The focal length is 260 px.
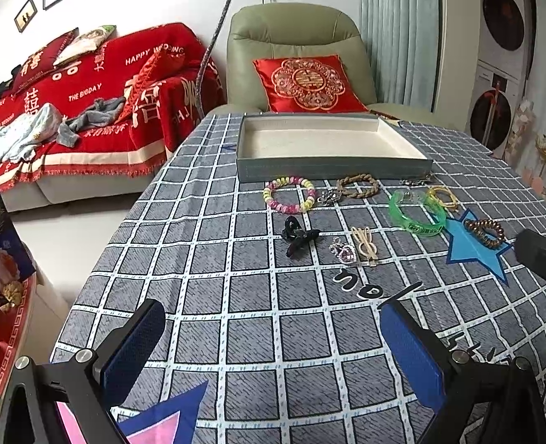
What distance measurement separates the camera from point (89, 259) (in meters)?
0.956

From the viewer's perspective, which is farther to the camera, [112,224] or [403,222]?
[112,224]

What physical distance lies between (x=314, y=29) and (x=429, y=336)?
1442 millimetres

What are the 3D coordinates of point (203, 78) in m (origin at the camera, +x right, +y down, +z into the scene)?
(-0.389, -0.813, 1.258)

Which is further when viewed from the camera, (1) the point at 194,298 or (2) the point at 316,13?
(2) the point at 316,13

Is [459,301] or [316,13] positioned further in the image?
[316,13]

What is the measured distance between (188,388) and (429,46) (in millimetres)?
1407

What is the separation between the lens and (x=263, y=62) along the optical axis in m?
1.013

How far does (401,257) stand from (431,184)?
0.183 m

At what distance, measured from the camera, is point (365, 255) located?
0.230 meters

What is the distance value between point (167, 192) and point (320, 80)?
35.70 inches

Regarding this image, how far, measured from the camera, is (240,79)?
1094 millimetres

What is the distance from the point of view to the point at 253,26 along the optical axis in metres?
1.020

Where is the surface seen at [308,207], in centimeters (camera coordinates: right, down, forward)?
(4.0, -1.7, 28.5)

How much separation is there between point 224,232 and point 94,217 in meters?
1.330

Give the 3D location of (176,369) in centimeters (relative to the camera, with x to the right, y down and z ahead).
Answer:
(-6.7, 10.3, 15.0)

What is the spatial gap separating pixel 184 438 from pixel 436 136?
0.712m

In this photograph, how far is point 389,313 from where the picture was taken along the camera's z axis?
0.317 ft

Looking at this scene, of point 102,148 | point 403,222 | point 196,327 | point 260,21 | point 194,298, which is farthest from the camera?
point 260,21

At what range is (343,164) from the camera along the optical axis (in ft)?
1.063

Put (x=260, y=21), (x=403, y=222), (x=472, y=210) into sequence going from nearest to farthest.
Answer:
1. (x=403, y=222)
2. (x=472, y=210)
3. (x=260, y=21)

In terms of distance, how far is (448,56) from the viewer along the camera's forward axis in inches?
32.60

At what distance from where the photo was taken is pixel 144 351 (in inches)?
3.16
